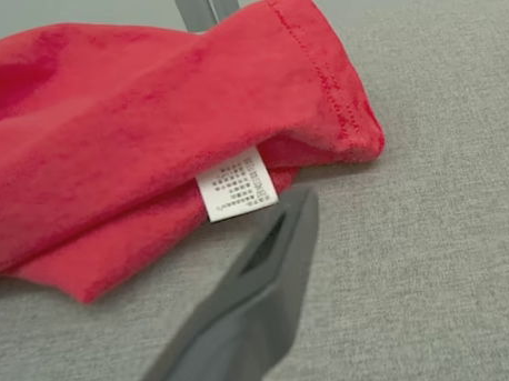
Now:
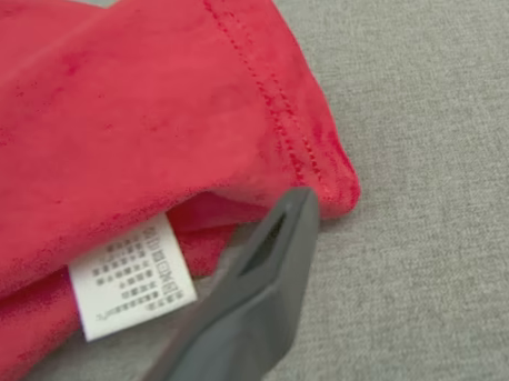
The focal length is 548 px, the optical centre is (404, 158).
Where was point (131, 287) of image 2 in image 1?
[237, 192]
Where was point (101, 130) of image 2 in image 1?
[218, 95]
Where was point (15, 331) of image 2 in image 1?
[163, 217]
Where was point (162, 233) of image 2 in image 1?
[255, 161]
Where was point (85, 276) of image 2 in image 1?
[207, 185]
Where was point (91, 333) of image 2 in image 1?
[213, 217]
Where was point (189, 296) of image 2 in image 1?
[274, 198]
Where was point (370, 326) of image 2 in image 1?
[392, 224]
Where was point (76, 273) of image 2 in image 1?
[201, 183]
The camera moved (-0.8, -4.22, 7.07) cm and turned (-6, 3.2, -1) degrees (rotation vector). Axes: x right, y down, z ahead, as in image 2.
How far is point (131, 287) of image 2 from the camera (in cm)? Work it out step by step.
Same point in image 1: (237, 192)
Lens distortion: small
With the camera's turn undone = (237, 192) rotated by (6, -3.2, 1) degrees = (203, 131)
Shift in y = 131 - 287 = -156 px
Pixels from centre = 131 - 158 = -27 px
Depth = (focal length * move down - pixels from centre * move ahead) / shift = (548 * (-4.22) - (-27) * 7.07) / (-156) = (-2312.56 - (-190.89)) / (-156) = -2121.67 / (-156) = 13.6 cm
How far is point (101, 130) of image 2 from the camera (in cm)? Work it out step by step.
Same point in image 1: (218, 95)
Lens distortion: small
With the camera's turn undone = (218, 95) rotated by (6, -3.2, 1) degrees = (181, 30)
Shift in y = 30 - 130 = -100 px
Pixels from centre = 30 - 158 = -128 px
Depth = (focal length * move down - pixels from centre * move ahead) / shift = (548 * (-4.22) - (-128) * 7.07) / (-100) = (-2312.56 - (-904.96)) / (-100) = -1407.6 / (-100) = 14.1 cm
